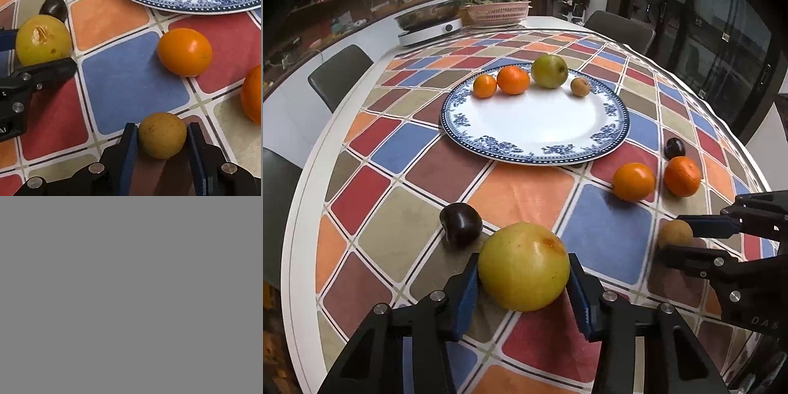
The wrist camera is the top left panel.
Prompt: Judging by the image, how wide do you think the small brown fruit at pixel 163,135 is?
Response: 2.6cm

